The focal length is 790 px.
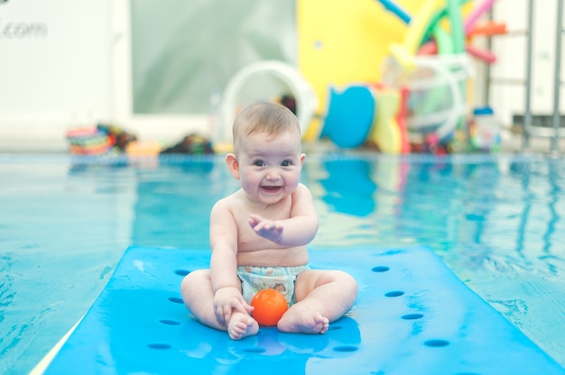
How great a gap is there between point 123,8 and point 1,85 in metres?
1.10

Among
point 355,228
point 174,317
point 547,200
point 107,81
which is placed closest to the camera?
point 174,317

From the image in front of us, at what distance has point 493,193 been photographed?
3.53 m

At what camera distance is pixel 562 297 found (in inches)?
74.2

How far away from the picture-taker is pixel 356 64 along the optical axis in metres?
6.12

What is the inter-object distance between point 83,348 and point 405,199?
221 cm

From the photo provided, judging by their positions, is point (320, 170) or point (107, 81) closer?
point (320, 170)

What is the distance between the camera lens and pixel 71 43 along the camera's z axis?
19.9 ft

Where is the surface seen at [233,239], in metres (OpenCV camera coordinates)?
(-0.10, 0.11, 1.68)

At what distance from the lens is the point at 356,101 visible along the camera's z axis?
5.30 meters

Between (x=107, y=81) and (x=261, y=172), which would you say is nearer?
(x=261, y=172)

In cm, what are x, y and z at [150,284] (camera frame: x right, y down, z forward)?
(-30, 22, 179)

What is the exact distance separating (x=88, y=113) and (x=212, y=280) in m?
4.67

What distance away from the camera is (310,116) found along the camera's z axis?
5488 millimetres

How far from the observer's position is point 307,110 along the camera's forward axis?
5.45m

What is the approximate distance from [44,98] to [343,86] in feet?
7.57

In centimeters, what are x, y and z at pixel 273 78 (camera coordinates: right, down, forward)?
(-7, -84, 612)

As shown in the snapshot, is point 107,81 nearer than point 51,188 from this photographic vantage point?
No

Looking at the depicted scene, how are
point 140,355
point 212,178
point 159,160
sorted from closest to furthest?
point 140,355, point 212,178, point 159,160

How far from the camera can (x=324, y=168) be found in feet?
14.8

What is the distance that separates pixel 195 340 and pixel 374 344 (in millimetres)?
331

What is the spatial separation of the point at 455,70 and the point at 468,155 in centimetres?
57

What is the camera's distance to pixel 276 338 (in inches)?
59.4
